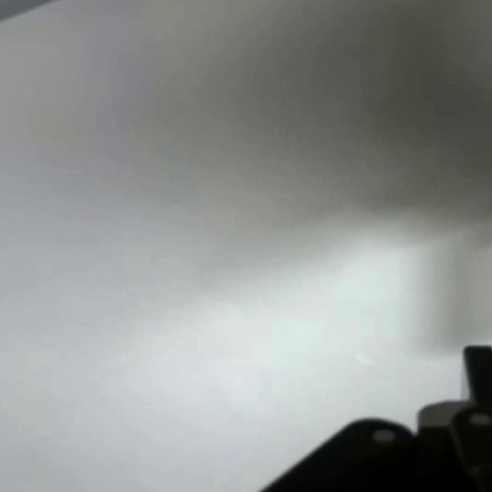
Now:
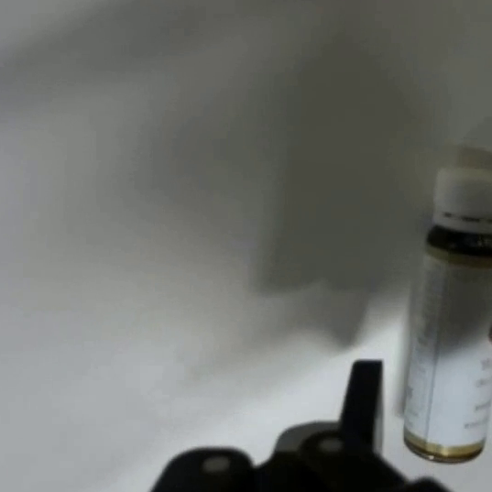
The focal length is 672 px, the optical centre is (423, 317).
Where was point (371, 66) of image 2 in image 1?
[426, 190]
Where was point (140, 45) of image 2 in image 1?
[272, 160]
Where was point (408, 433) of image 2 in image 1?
hidden
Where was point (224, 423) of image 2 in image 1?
[282, 424]
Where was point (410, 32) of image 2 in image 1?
[456, 170]
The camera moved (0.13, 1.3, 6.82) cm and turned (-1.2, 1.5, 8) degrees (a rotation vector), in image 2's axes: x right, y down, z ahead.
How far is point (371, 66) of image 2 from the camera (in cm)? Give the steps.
In image 1: (426, 190)
Lens distortion: small
With the camera's turn undone = (426, 190) rotated by (1.2, -1.5, -8) degrees = (390, 177)
Disparity in y = 177 - 66 = 111 px
Pixels from centre = 177 - 317 = -140 px
Depth = (focal length * move down - pixels from centre * move ahead) / disparity = (672 * 1.3 - (-140) * 6.82) / 111 = (873.6 - (-954.8)) / 111 = 1828.4 / 111 = 16.5 cm
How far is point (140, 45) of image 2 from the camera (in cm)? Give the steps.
In image 1: (272, 160)
Lens distortion: small
With the camera's turn undone = (272, 160) rotated by (1.2, -1.5, -8) degrees = (231, 168)
Disparity in y = 168 - 45 = 123 px
Pixels from centre = 168 - 317 = -149 px
Depth = (focal length * move down - pixels from centre * move ahead) / disparity = (672 * 1.3 - (-149) * 6.82) / 123 = (873.6 - (-1016.18)) / 123 = 1889.78 / 123 = 15.4 cm
